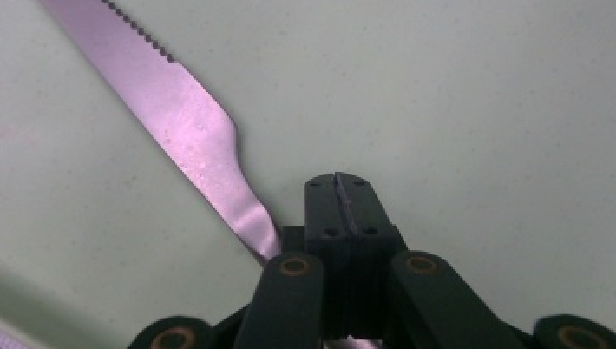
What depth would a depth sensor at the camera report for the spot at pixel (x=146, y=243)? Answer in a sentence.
That's 0.11 m.
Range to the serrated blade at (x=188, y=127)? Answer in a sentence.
It's about 0.11 m away.
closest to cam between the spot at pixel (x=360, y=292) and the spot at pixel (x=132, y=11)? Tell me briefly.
Going with the spot at pixel (x=360, y=292).
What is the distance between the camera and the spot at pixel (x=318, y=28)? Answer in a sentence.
The depth is 0.12 m.
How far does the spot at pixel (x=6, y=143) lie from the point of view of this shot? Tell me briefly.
Roughly 0.11 m from the viewpoint.
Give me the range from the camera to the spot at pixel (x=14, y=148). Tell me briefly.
Looks like 0.11 m.
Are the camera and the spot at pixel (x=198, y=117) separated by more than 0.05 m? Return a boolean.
true
